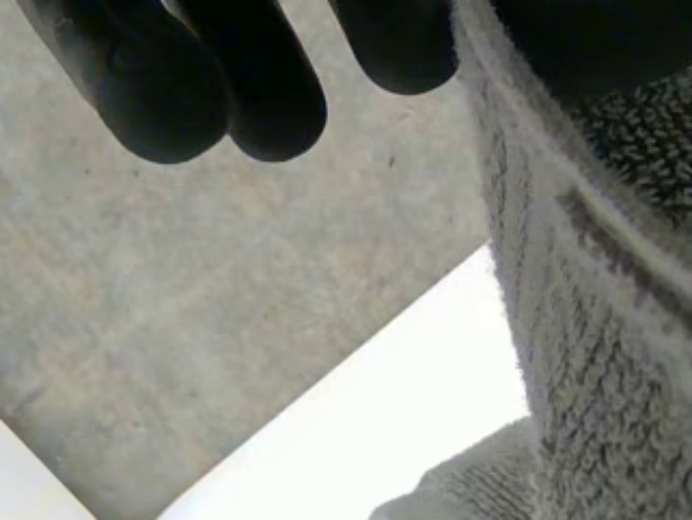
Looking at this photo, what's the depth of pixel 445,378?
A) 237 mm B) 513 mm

B)

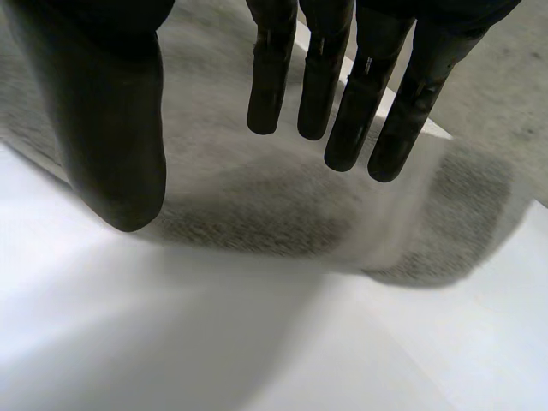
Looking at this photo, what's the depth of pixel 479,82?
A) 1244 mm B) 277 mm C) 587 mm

C)

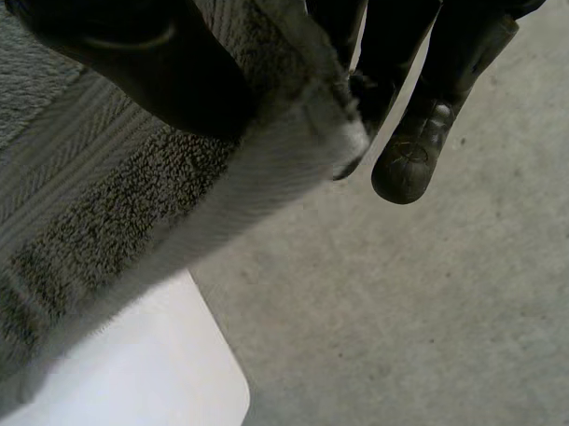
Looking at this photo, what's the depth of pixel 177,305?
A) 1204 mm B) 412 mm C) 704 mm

C)

